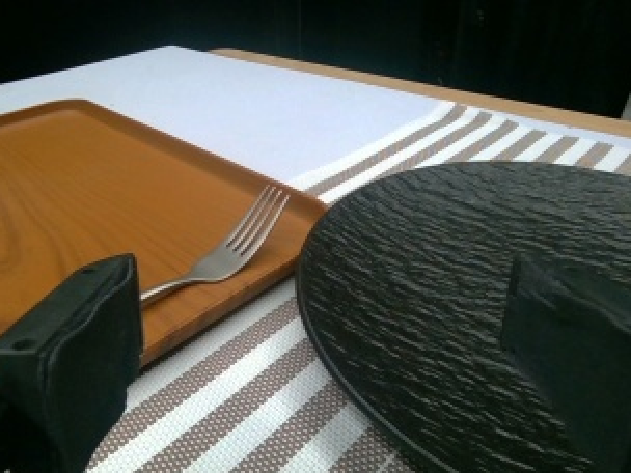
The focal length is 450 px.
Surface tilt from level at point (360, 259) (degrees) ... 14
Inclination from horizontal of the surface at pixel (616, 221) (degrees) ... 13
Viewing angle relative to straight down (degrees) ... 56
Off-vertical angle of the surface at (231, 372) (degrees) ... 89
